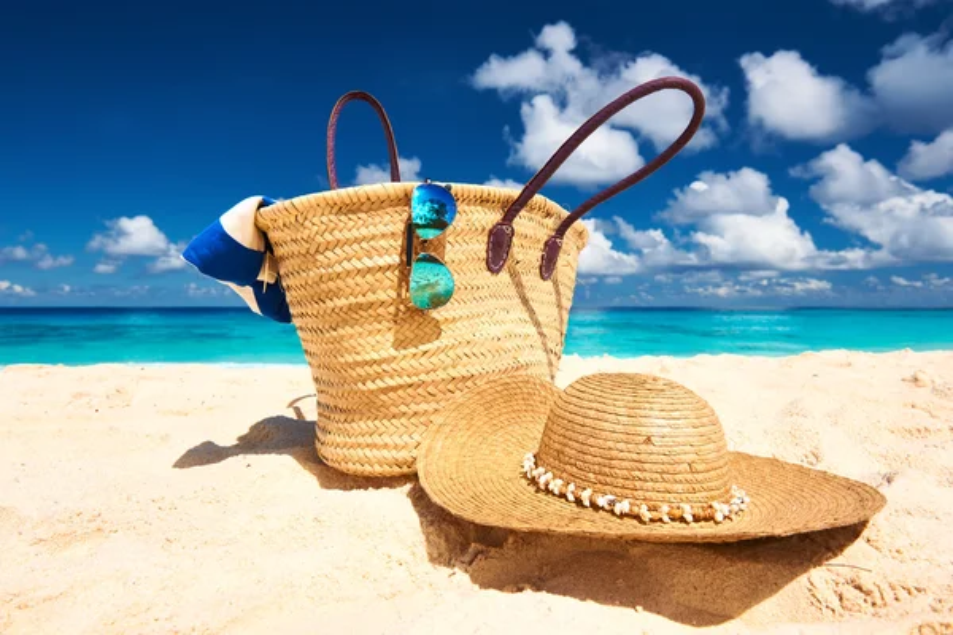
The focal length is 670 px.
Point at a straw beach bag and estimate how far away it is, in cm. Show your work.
Position in the image: (450, 338)
Opposite edges: (313, 377), (698, 91)
Apparent size = sqrt((698 - 313)**2 + (377 - 91)**2) = 480 px
Real size ~ 57.1 cm
Distance = focal length * real size / apparent size = 670 * 57.1 / 480 = 79.7 cm
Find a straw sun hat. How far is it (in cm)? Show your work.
Position in the image: (618, 465)
Opposite edges: (424, 437), (882, 504)
Apparent size = sqrt((882 - 424)**2 + (504 - 437)**2) = 463 px
Real size ~ 44.6 cm
Distance = focal length * real size / apparent size = 670 * 44.6 / 463 = 64.5 cm
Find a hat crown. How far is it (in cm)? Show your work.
Position in the image: (637, 440)
Opposite edges: (547, 419), (726, 461)
Apparent size = sqrt((726 - 547)**2 + (461 - 419)**2) = 184 px
Real size ~ 17.5 cm
Distance = focal length * real size / apparent size = 670 * 17.5 / 184 = 63.7 cm
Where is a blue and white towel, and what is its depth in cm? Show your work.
Position in the image: (242, 259)
Opposite edges: (218, 219), (280, 321)
Apparent size = sqrt((280 - 218)**2 + (321 - 219)**2) = 119 px
Real size ~ 14.7 cm
Distance = focal length * real size / apparent size = 670 * 14.7 / 119 = 82.8 cm
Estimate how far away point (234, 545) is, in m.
0.688
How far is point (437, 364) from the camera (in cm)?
78.6
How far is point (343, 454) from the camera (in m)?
0.817
